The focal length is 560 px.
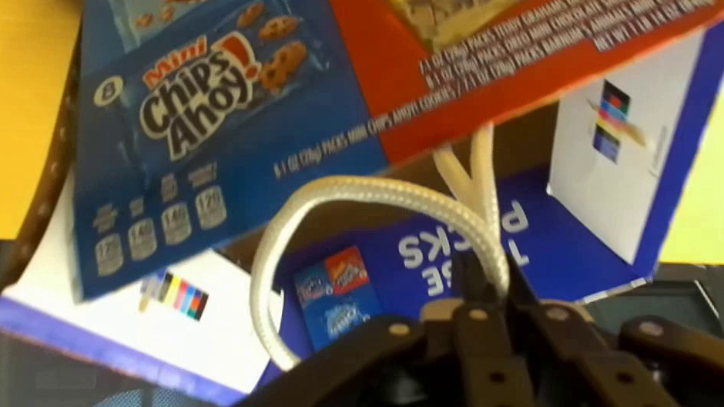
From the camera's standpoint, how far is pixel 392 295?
13.22 inches

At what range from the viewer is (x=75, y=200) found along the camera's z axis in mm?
230

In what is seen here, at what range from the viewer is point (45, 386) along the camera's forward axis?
20.68 inches

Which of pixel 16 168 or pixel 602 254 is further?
pixel 16 168

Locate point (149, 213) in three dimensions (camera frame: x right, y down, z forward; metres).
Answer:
(-0.079, 0.004, 0.213)

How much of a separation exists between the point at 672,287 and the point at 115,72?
4025mm

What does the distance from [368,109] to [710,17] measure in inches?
4.39

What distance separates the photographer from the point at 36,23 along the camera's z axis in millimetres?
366

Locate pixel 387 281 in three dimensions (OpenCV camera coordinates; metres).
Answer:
(0.015, 0.047, 0.341)

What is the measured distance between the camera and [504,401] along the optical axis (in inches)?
3.53

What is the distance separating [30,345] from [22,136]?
0.209m

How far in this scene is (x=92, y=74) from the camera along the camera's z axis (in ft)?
0.860

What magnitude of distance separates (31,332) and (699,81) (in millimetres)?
270

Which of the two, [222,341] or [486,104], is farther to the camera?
[222,341]

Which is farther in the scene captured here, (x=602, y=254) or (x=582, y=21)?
(x=602, y=254)

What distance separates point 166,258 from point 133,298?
0.071 meters

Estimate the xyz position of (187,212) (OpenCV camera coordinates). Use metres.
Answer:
(-0.063, 0.003, 0.208)

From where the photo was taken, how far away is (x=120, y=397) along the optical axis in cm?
56.7

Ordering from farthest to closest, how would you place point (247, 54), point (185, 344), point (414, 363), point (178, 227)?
1. point (185, 344)
2. point (247, 54)
3. point (178, 227)
4. point (414, 363)

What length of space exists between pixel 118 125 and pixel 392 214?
0.576 ft

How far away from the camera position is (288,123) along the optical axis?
0.210m

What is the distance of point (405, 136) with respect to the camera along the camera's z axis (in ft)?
0.627

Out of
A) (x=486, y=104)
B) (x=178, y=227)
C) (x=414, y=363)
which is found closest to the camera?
(x=414, y=363)
